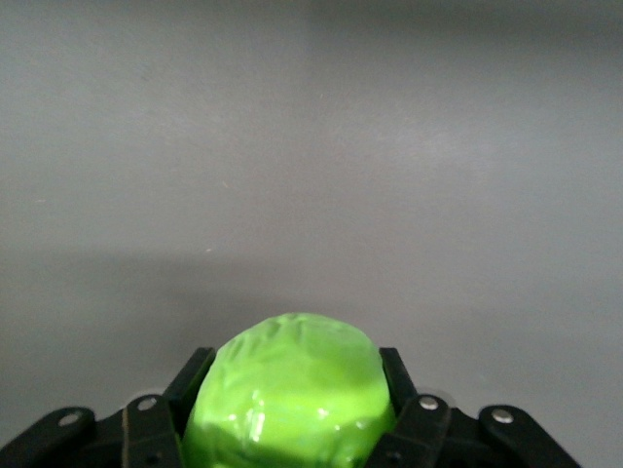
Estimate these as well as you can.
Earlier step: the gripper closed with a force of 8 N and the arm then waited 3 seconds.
**Question:** Let me know whether the surface at [307, 120] is farther from the camera than 600 mm. Return a boolean.
**Answer:** False

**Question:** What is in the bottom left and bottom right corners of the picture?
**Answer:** Black gripper fingers

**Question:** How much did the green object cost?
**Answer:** Can't tell from the photo

**Question:** Give the depth of the green ball at [291, 395] relative to the camera. (in mm) No need to be exact. Number only.
**Answer:** 115

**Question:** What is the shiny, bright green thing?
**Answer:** A rounded object with a bumpy top

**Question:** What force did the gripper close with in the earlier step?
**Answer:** The gripper closed with a force of 8 N.

